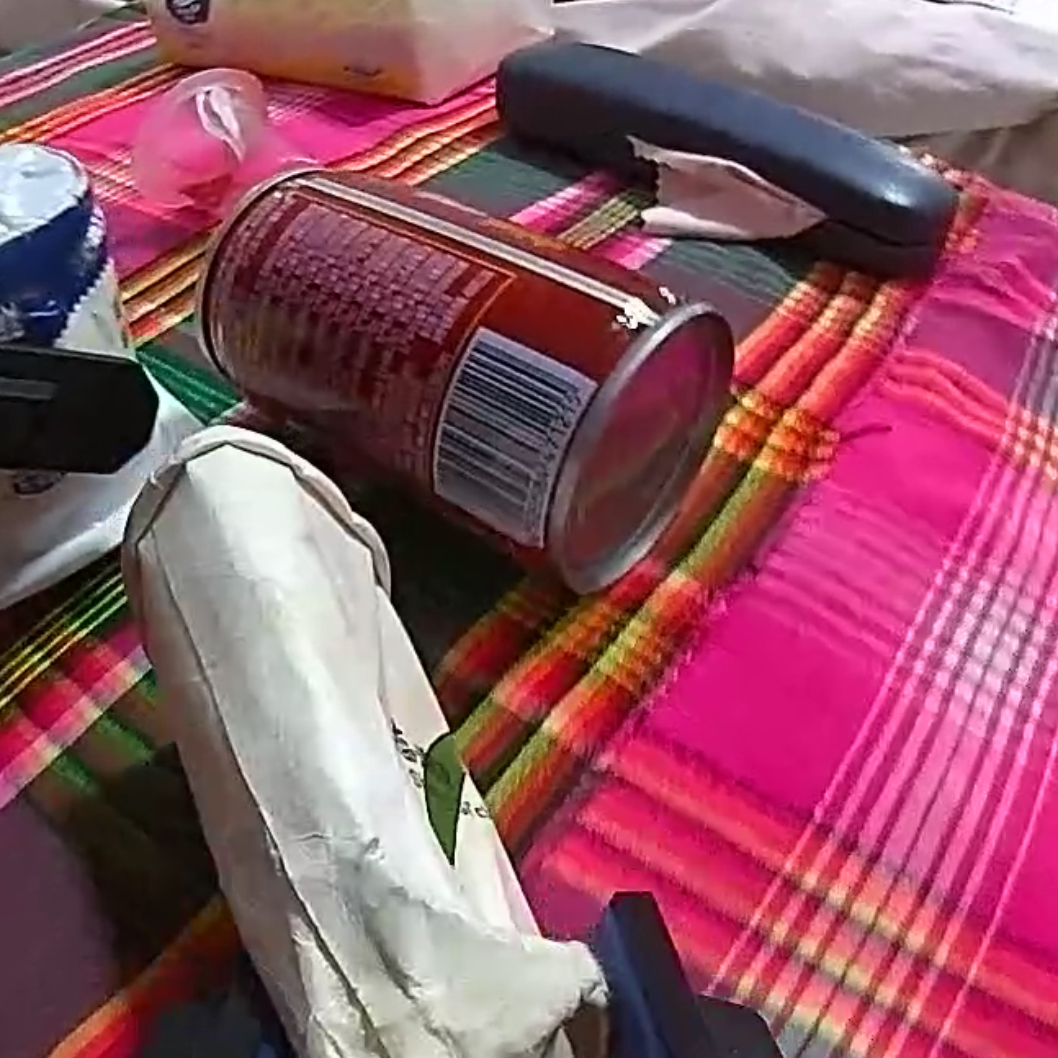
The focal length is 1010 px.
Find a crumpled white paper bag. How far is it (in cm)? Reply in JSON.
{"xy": [357, 802], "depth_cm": 9.2}
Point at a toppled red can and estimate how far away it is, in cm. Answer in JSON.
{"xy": [471, 360], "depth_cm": 13.8}
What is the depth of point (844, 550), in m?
0.174
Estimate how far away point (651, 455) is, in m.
0.151
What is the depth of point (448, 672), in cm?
15.7
